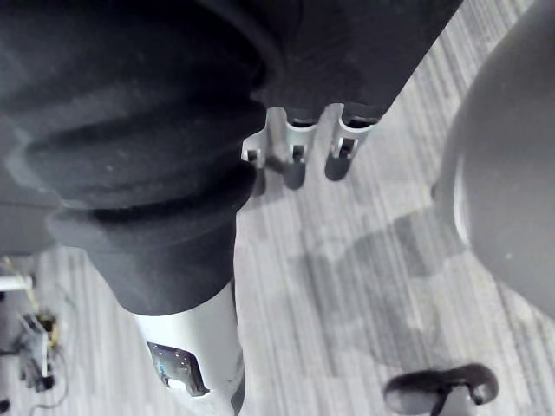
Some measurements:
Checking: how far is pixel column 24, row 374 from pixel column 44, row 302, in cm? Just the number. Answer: 31
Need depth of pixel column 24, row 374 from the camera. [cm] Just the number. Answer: 107
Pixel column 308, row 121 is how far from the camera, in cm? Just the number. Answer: 10
